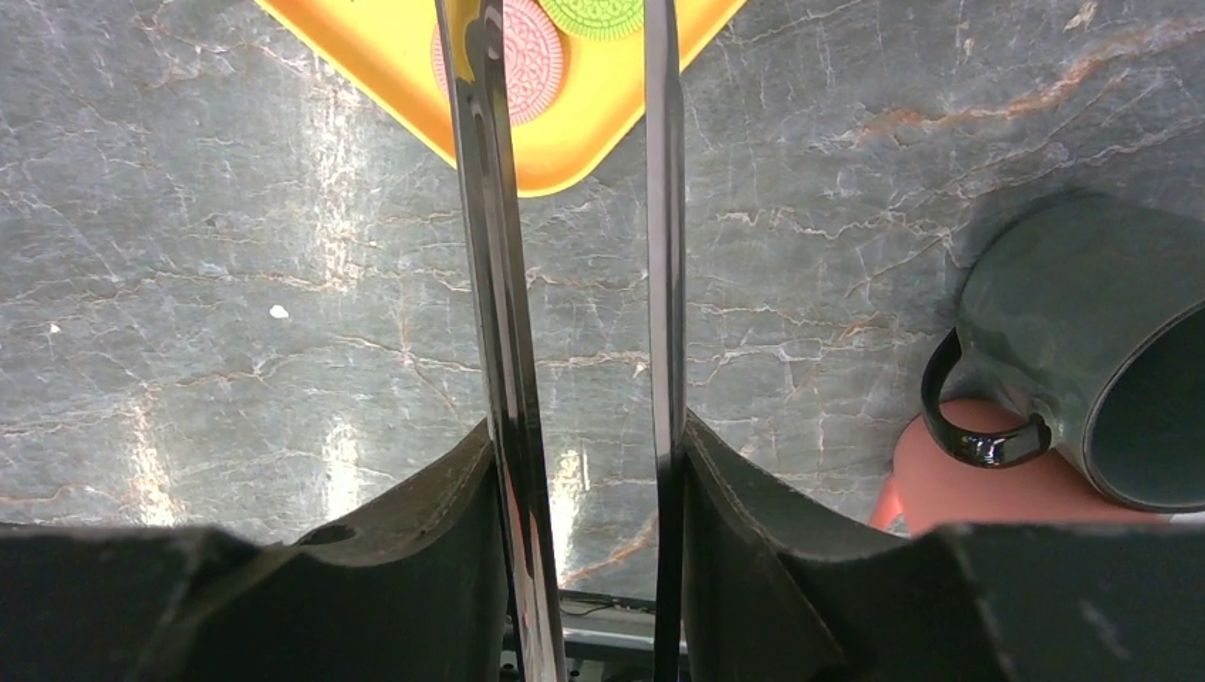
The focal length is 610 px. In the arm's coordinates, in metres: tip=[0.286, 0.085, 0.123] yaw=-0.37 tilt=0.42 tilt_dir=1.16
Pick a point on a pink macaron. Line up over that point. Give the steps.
Pink macaron: at (537, 64)
Going straight down, the gripper lands at: (588, 259)
Error right in the image ≈ -0.016 m
Error up in the image ≈ 0.074 m
Image right, in the arm's axes = (cos(yaw), sin(yaw)) = (cos(-0.37), sin(-0.37)) = (0.932, -0.362)
Image up, in the arm's axes = (-sin(yaw), cos(yaw)) = (0.362, 0.932)
Move = error right × image right + error up × image up = -0.016 × (0.932, -0.362) + 0.074 × (0.362, 0.932) = (0.012, 0.075) m
New position = tip + move = (0.286, 0.085) + (0.012, 0.075) = (0.298, 0.160) m
Length of the move = √(0.012² + 0.075²) = 0.076 m
Lined up to begin with (within 0.02 m)? 0.076 ≥ 0.02, so no
